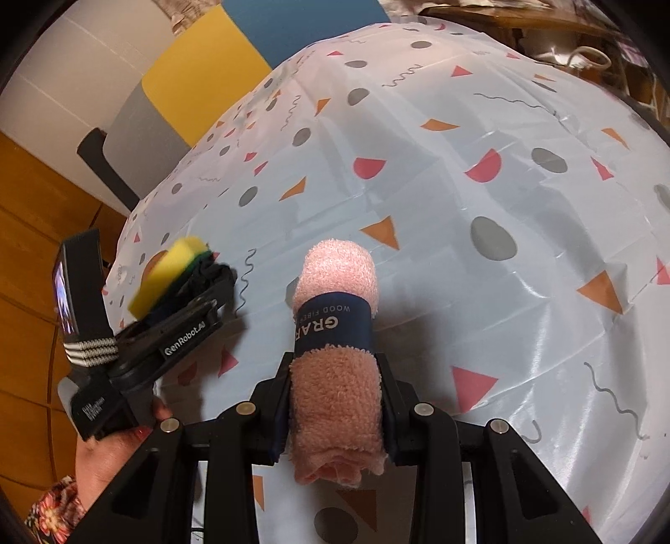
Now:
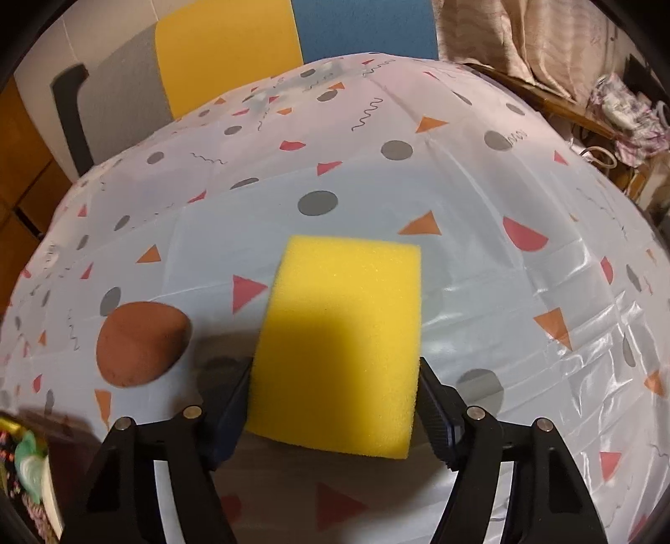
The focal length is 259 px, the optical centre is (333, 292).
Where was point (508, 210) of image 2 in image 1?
[360, 151]
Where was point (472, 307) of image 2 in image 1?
[311, 234]
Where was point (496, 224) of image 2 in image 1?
[345, 167]
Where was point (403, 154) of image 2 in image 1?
[304, 138]
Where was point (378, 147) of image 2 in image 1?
[292, 139]
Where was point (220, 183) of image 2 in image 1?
[213, 196]
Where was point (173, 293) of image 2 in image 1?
hidden
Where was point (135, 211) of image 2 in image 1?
[172, 228]
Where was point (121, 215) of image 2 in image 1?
[164, 233]
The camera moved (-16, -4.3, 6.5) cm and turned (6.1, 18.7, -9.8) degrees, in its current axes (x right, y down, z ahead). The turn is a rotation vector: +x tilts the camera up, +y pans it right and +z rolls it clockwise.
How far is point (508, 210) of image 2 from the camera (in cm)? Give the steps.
Match in image 1: (360, 151)
Lens distortion: too large to triangulate
Estimated depth ≈ 15.6 cm
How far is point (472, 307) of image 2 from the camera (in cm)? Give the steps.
Match in image 1: (311, 234)
Lens distortion: too large to triangulate
Estimated depth ≈ 13.4 cm
